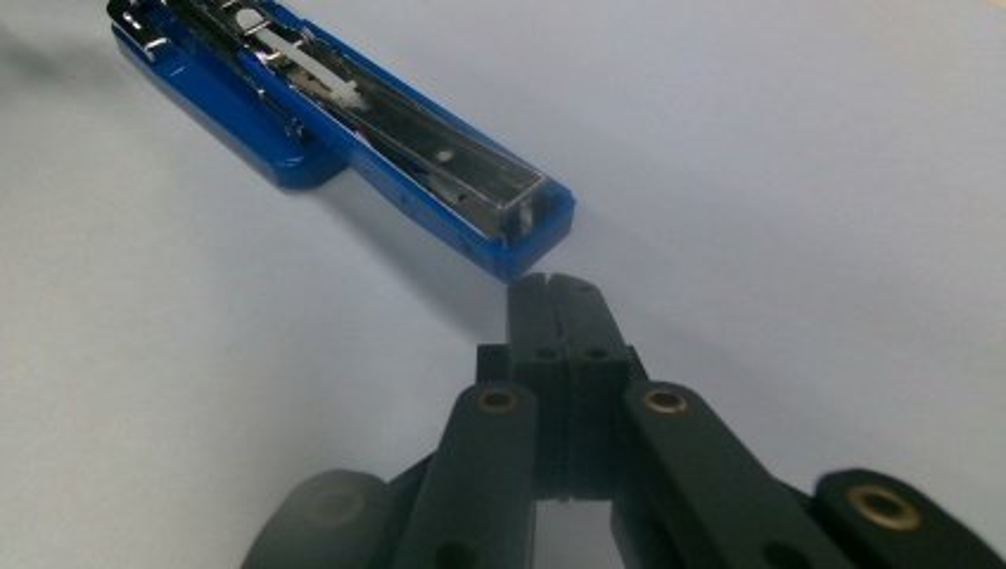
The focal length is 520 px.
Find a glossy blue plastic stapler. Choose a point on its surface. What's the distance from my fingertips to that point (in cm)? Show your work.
Where the fingertips would meet: at (543, 314), depth ~ 11.2 cm
Glossy blue plastic stapler: at (304, 107), depth ~ 14.2 cm
Forward = object depth - fingertip depth = 14.2 - 11.2 = 3.0 cm
Right of the fingertips ~ -6.3 cm
Down from the fingertips ~ -5.5 cm
Distance = sqrt(forward**2 + right**2 + down**2) = sqrt(3.0**2 + (-6.3)**2 + (-5.5)**2) = 8.9 cm
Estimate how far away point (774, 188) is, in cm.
16.2
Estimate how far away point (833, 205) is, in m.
0.16
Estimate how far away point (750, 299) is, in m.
0.14
